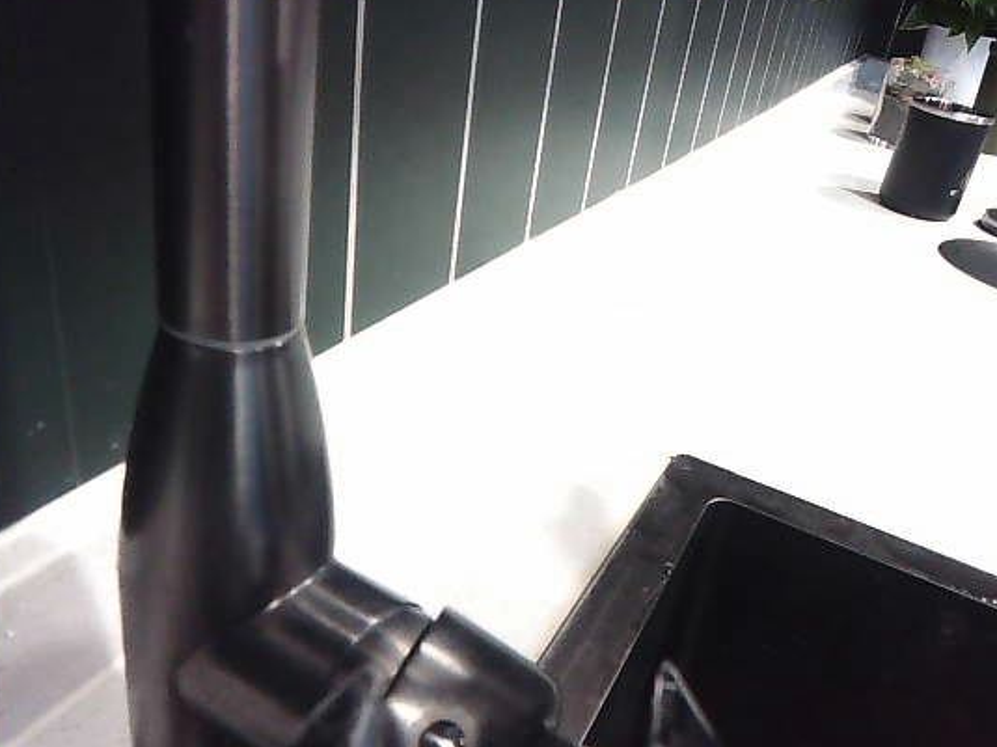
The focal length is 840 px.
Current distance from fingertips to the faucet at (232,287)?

approx. 3.3 inches

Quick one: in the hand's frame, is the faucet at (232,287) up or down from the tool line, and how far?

up by 0.9 inches

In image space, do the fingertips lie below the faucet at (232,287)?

yes

